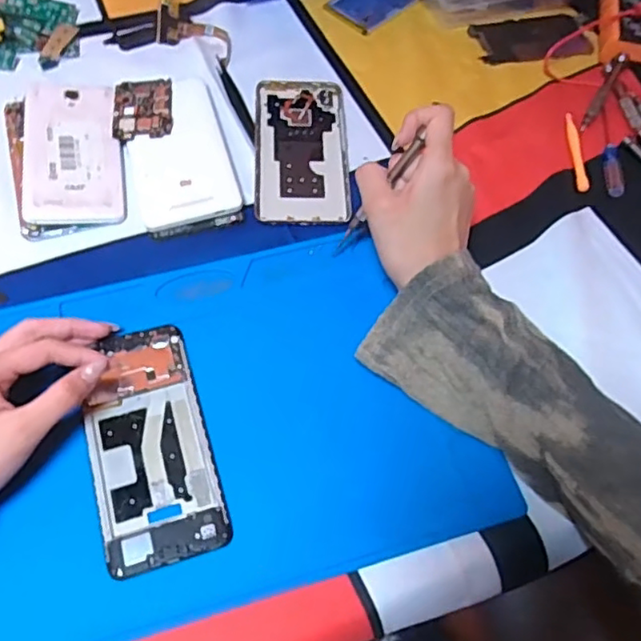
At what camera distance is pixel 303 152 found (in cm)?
50.6

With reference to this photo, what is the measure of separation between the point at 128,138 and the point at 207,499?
0.976ft

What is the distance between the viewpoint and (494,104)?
543 millimetres

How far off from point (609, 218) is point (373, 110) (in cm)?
21.4

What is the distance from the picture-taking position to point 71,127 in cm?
49.2

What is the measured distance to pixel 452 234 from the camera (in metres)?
0.398

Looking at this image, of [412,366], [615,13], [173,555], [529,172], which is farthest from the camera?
[615,13]

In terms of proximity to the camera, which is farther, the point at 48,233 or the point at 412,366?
the point at 48,233

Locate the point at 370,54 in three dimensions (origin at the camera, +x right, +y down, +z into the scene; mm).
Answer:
(46, -245, 573)

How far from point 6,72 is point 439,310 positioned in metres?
0.437

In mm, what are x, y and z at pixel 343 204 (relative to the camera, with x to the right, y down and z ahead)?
(18, -91, 482)

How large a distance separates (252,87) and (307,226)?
6.03 inches

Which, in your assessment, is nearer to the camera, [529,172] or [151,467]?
[151,467]

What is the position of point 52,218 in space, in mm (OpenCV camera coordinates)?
(-197, -75, 449)

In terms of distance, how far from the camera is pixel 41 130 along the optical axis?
48.5 cm

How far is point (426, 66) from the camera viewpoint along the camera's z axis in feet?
1.860

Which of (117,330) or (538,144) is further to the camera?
(538,144)

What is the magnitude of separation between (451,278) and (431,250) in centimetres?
2.2

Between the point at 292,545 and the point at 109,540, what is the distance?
4.13 inches

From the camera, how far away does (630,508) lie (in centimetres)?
33.0

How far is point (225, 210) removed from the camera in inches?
18.19

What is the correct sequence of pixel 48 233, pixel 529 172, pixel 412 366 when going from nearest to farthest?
pixel 412 366, pixel 48 233, pixel 529 172

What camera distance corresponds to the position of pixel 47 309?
0.427m
